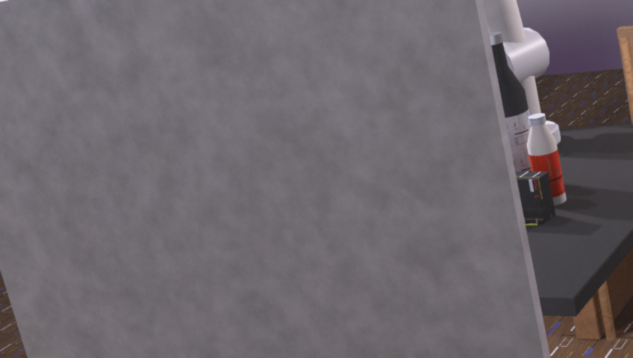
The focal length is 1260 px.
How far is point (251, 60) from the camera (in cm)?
181.2
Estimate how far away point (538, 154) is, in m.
2.23
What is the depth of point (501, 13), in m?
2.54
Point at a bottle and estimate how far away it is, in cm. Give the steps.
Location: (546, 155)
Edges: (530, 162), (558, 157)
Size in the image = sqrt((558 - 530)**2 + (162 - 157)**2) = 28 px
Real size ~ 5.1 cm
Depth = focal length * real size / size in the image = 1260 * 5.1 / 28 = 229.5 cm
